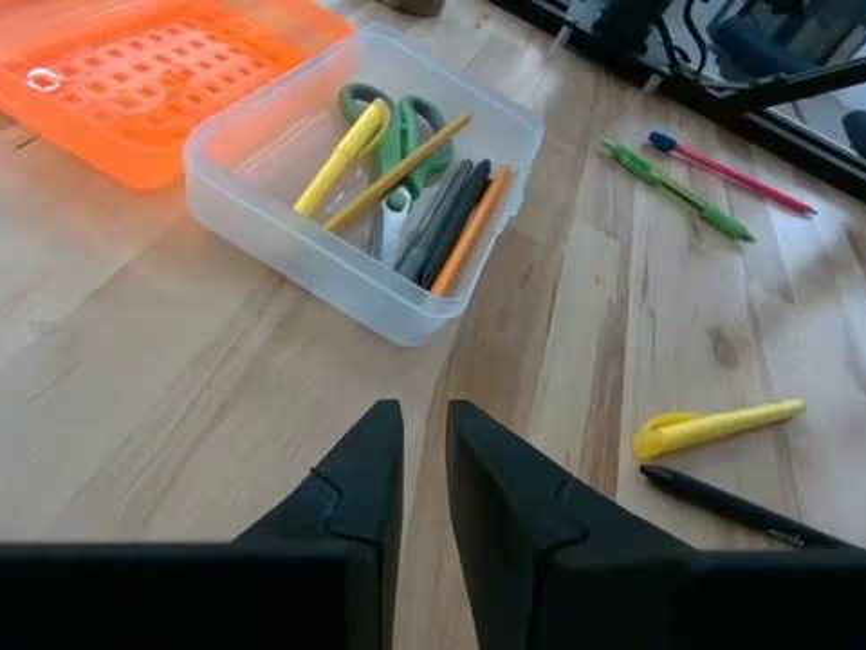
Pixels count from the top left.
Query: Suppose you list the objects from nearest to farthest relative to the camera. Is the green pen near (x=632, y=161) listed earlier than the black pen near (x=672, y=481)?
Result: No.
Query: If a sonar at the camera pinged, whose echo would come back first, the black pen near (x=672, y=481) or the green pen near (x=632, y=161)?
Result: The black pen.
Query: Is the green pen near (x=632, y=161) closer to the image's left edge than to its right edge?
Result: No.
